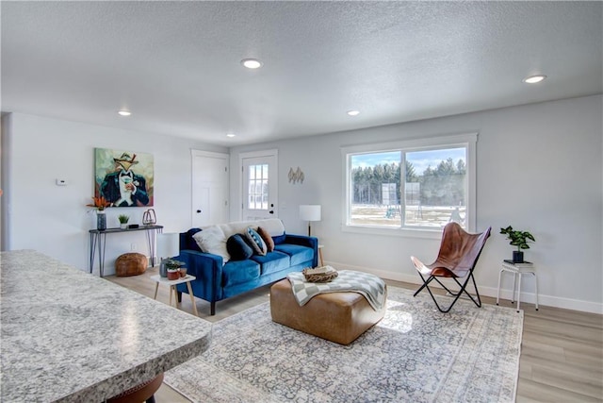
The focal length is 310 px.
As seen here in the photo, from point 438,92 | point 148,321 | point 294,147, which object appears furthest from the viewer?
point 294,147

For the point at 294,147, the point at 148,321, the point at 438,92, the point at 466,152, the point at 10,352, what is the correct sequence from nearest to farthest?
the point at 10,352 < the point at 148,321 < the point at 438,92 < the point at 466,152 < the point at 294,147

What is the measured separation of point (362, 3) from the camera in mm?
1768

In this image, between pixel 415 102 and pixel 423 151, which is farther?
pixel 423 151

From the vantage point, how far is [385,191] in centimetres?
488

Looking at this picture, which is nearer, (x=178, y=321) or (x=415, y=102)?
(x=178, y=321)

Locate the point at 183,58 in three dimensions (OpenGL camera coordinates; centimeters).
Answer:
(-94, 113, -249)

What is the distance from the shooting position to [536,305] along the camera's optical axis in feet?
11.7

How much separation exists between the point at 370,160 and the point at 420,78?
221 cm

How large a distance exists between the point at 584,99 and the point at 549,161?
28.6 inches

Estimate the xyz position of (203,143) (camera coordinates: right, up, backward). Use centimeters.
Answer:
(-201, 118, -639)

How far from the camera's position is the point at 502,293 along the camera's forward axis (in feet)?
12.8

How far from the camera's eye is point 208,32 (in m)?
2.08

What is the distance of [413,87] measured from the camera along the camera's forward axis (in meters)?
3.11

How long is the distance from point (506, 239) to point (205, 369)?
370 centimetres

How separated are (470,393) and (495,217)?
257cm

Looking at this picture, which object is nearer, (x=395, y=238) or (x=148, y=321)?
(x=148, y=321)

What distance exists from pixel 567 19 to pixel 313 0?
62.5 inches

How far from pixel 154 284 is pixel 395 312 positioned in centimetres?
331

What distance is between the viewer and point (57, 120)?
452 centimetres

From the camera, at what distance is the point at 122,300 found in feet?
3.33

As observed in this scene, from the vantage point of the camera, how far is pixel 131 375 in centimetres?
61

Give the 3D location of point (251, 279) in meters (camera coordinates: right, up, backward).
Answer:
(-0.60, -0.93, -3.72)
